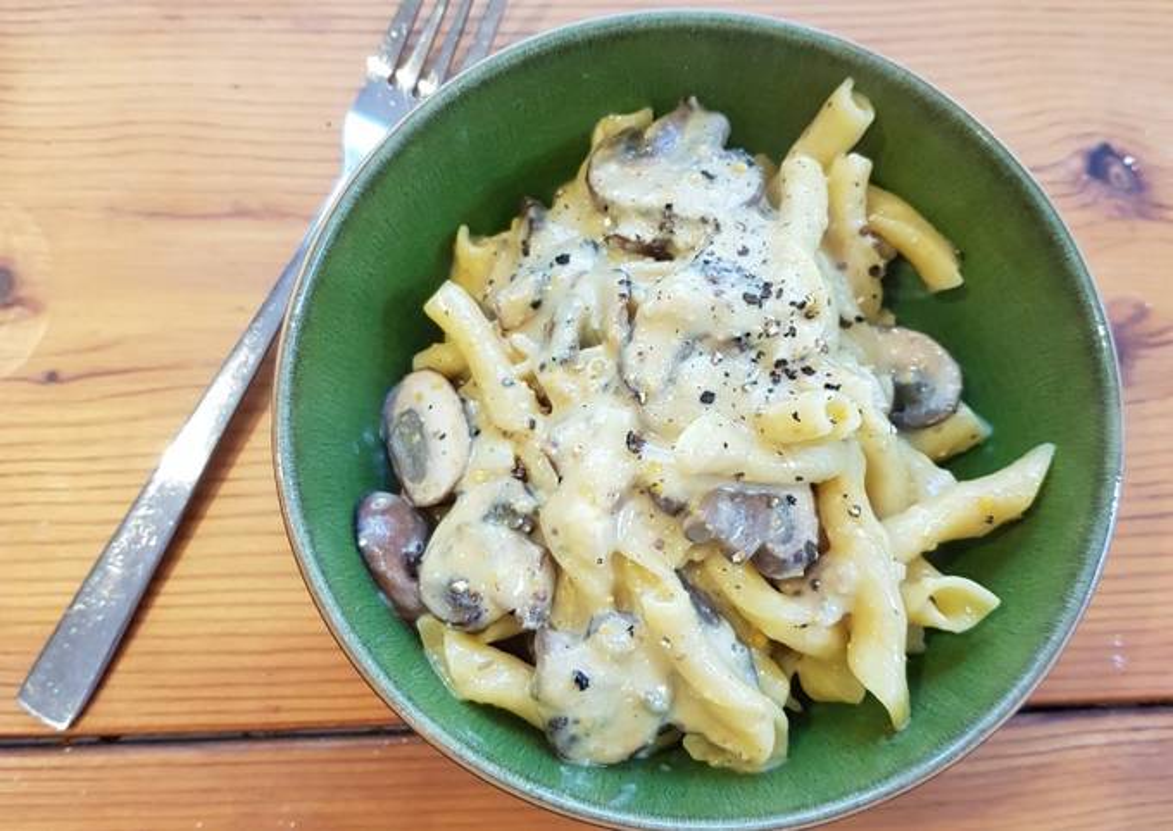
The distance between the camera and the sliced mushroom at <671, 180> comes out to 40.1 cm.
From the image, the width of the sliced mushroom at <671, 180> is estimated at 3.5 cm.
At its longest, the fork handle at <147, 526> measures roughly 13.5 cm.
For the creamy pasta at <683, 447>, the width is 15.1 cm.
